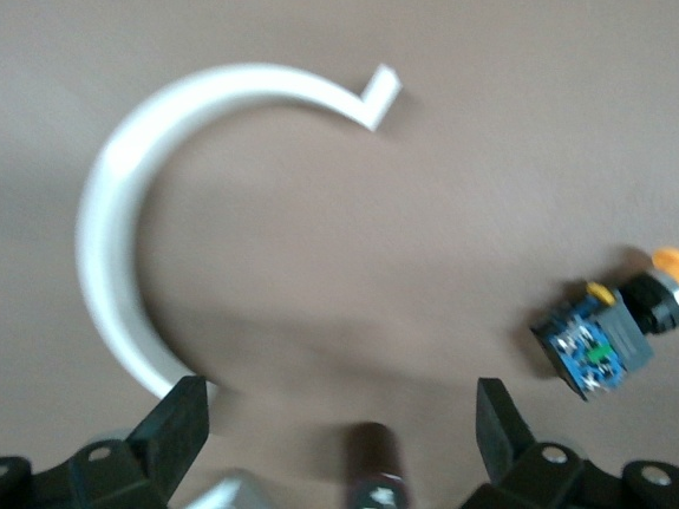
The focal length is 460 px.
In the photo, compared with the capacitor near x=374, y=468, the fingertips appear higher.
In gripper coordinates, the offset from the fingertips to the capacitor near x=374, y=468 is 12 millimetres right, 40 millimetres down and 23 millimetres forward.
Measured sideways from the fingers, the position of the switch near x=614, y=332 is 120 millimetres right.
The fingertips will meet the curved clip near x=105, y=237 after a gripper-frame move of 107 millimetres left, 56 millimetres up and 42 millimetres forward.
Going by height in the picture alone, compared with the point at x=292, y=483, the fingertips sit higher.
